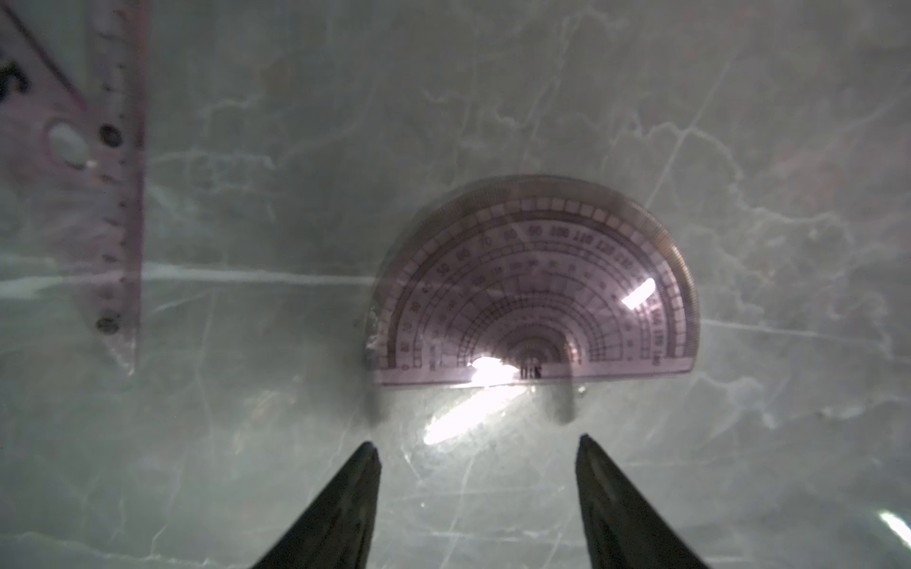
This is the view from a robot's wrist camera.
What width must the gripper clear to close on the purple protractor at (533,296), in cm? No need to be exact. Looks like 6 cm.
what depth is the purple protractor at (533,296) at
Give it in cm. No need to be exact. 9 cm, roughly.
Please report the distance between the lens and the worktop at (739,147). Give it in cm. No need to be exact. Looks like 8 cm.
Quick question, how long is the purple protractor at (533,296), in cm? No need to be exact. Somewhere around 9 cm.
